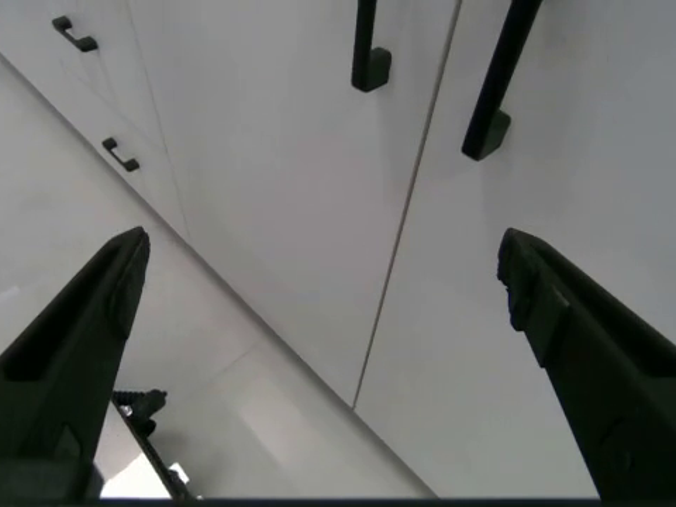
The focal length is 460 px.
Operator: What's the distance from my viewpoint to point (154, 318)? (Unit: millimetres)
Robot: Somewhere near 816 millimetres.
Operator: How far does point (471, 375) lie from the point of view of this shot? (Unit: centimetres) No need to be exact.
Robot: About 36 centimetres.
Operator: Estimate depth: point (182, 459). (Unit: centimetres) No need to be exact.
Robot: I'd estimate 68 centimetres.
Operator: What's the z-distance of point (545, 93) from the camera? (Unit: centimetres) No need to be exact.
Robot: Its depth is about 21 centimetres.
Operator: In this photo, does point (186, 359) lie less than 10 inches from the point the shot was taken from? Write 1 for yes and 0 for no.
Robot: 0
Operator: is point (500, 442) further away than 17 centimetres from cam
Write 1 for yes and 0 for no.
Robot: 1
